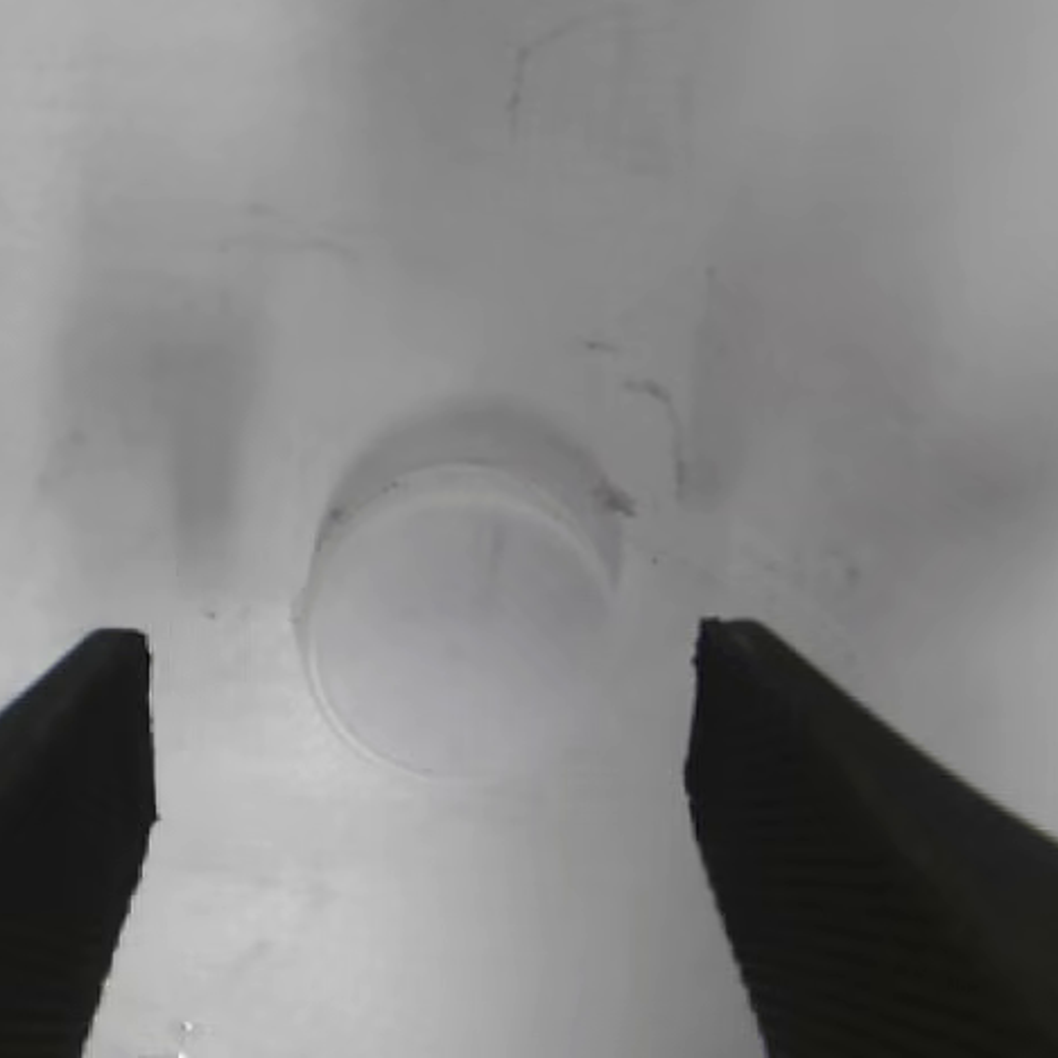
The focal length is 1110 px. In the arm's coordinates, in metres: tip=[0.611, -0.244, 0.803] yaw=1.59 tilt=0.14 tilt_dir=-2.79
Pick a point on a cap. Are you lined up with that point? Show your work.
Cap: pixel (460, 620)
Going straight down, the gripper lands at: (430, 628)
Offset right in the image ≈ 0.003 m
Offset up in the image ≈ 0.001 m
Image right, in the arm's axes = (cos(yaw), sin(yaw)) = (cos(1.59), sin(1.59)) = (-0.019, 1.000)
Image up, in the arm's axes = (-sin(yaw), cos(yaw)) = (-1.000, -0.019)
Move = offset right × image right + offset up × image up = 0.003 × (-0.019, 1.000) + 0.001 × (-1.000, -0.019) = (-0.001, 0.003) m
Target = tip + move = (0.611, -0.244) + (-0.001, 0.003) = (0.610, -0.241) m
Distance to move = √((-0.001)² + 0.003²) = 0.003 m
Lined up (within 0.02 m)? 0.003 < 0.02, so yes
